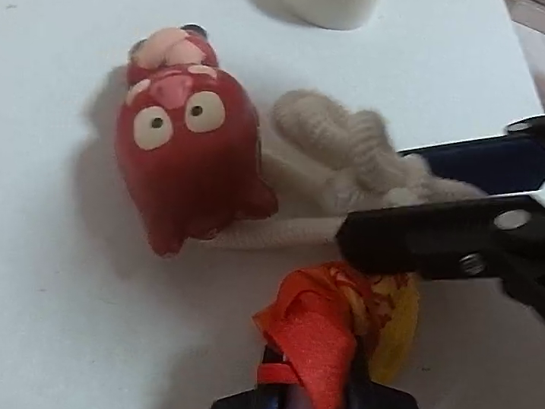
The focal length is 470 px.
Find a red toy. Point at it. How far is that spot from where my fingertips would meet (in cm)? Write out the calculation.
Where the fingertips would meet: pixel (306, 370), depth ≈ 13.1 cm
Red toy: pixel (189, 123), depth ≈ 11.1 cm
Forward = object depth - fingertip depth = 11.1 - 13.1 = -2.0 cm
Right of the fingertips ≈ -2.9 cm
Down from the fingertips ≈ -6.6 cm
Total distance = sqrt(forward^2 + right^2 + down^2) = sqrt((-2.0)^2 + (-2.9)^2 + (-6.6)^2) = 7.5 cm
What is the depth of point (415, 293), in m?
0.13
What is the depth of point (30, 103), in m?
0.14
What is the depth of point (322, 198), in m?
0.13
